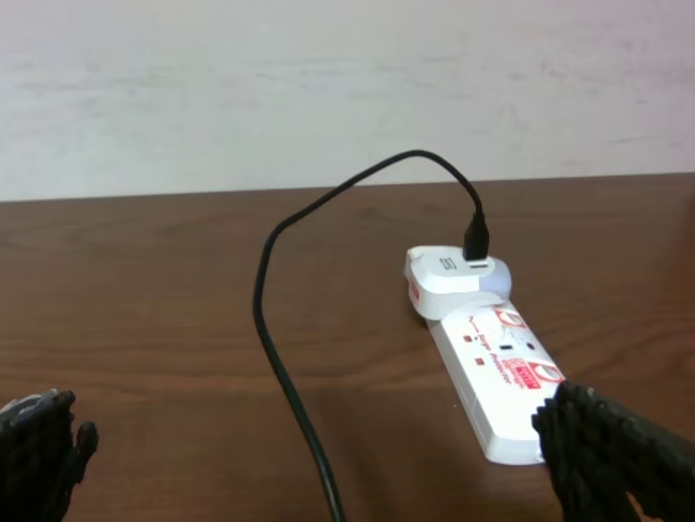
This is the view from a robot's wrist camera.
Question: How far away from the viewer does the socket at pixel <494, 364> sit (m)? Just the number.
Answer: 0.303

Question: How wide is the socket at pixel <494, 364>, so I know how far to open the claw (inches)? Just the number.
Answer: 2.5

